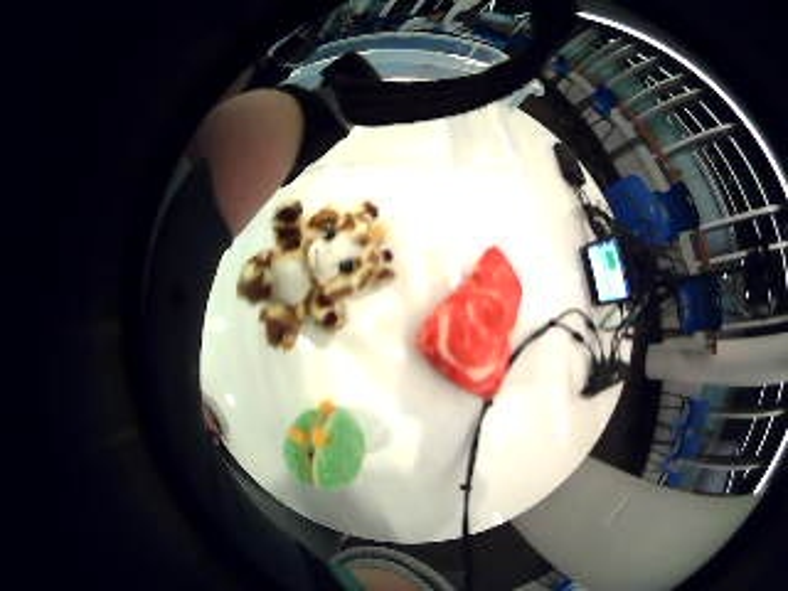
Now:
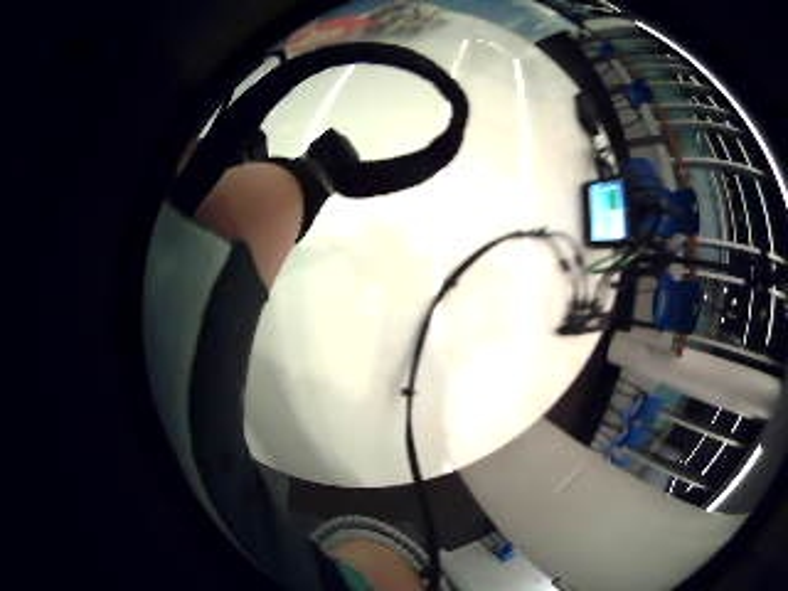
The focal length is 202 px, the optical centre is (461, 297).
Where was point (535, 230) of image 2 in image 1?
[546, 324]
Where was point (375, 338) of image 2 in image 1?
[432, 443]
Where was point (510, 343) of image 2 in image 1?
[539, 419]
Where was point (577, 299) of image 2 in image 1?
[595, 360]
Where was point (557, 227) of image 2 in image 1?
[565, 307]
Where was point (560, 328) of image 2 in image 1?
[584, 390]
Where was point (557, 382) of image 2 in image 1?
[589, 433]
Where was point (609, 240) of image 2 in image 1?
[614, 299]
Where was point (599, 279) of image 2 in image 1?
[612, 337]
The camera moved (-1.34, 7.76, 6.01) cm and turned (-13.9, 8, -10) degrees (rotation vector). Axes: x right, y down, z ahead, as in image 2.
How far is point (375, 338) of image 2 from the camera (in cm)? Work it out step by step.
Match in image 1: (432, 443)
Lens distortion: too large to triangulate
Depth by eye ≈ 17.1 cm
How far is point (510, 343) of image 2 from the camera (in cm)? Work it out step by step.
Match in image 1: (539, 419)
Lens distortion: too large to triangulate
Depth by eye ≈ 27.1 cm
